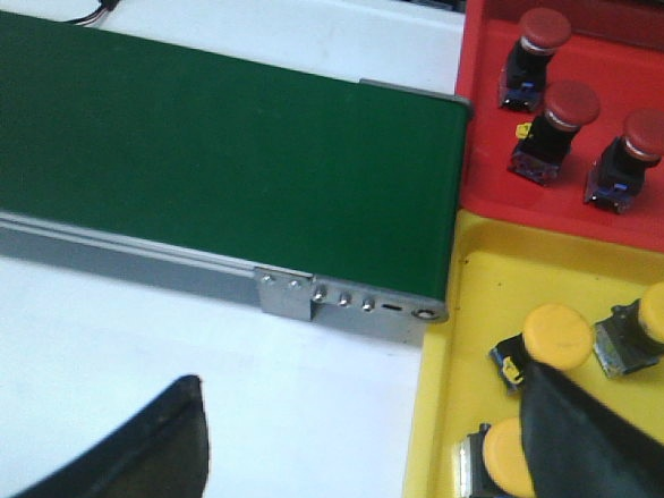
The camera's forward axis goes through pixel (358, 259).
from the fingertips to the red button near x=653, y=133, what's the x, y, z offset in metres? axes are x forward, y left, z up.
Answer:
0.255, -0.191, 0.115
